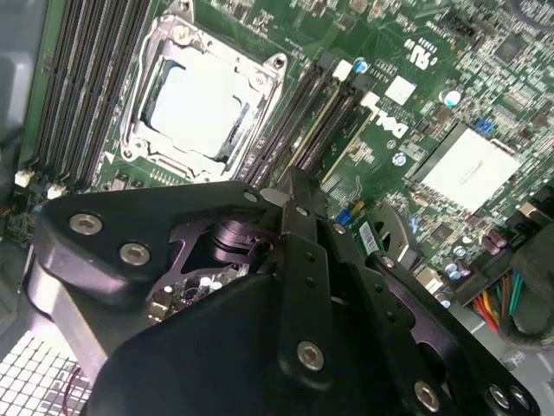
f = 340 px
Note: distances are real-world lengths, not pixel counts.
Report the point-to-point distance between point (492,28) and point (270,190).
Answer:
About 14.6 cm, straight-line.
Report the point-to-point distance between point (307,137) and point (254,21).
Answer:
About 6.8 cm, straight-line.
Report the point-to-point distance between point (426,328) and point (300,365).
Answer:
About 6.0 cm, straight-line.
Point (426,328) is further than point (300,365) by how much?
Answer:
4.2 cm.
